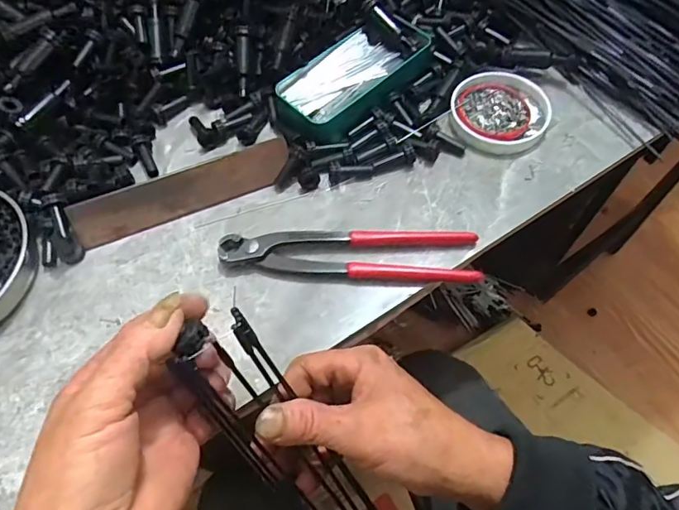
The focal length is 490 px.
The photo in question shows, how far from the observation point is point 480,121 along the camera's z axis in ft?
1.499

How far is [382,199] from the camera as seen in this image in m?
0.423

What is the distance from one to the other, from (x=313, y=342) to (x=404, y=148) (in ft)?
0.620

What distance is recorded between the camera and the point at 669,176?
3.354ft

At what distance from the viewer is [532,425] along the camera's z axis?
3.776 feet

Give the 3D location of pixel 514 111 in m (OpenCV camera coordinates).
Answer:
(0.165, -0.135, 0.457)

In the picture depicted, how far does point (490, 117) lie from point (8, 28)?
0.444m

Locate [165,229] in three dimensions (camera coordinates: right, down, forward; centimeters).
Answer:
(-14.4, -2.1, 41.8)

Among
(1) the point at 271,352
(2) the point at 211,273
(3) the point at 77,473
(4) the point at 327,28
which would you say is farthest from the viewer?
(4) the point at 327,28

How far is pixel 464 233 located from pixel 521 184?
0.258ft

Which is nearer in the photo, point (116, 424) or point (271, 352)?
point (116, 424)

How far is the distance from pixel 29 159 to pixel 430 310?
936 millimetres

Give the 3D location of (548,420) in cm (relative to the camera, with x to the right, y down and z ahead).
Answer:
(48.9, 38.7, 113.2)

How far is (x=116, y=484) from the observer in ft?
0.657

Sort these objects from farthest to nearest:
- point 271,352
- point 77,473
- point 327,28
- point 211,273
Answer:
point 327,28
point 211,273
point 271,352
point 77,473

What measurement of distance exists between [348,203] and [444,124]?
0.419ft

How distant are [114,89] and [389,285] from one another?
1.063ft

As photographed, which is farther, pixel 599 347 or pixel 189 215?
pixel 599 347

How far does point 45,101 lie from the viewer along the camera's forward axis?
17.94 inches

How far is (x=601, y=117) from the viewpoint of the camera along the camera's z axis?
468mm

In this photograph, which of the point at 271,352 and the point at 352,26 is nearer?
the point at 271,352

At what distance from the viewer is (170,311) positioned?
236 millimetres

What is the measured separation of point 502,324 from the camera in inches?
46.11
